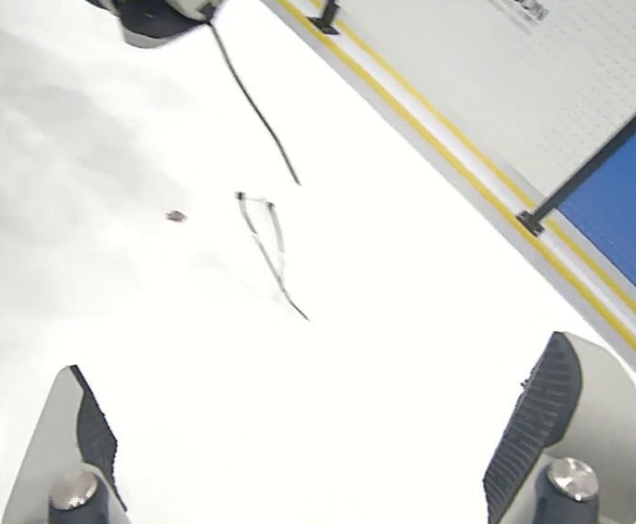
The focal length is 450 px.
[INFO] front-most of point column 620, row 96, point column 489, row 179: point column 620, row 96
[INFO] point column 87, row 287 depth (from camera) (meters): 0.266
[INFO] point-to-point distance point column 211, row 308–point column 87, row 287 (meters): 0.071
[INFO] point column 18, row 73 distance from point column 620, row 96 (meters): 1.831
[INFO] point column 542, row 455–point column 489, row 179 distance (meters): 1.995
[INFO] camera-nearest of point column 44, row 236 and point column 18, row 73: point column 44, row 236
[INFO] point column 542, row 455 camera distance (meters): 0.074
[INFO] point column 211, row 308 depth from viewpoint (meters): 0.292
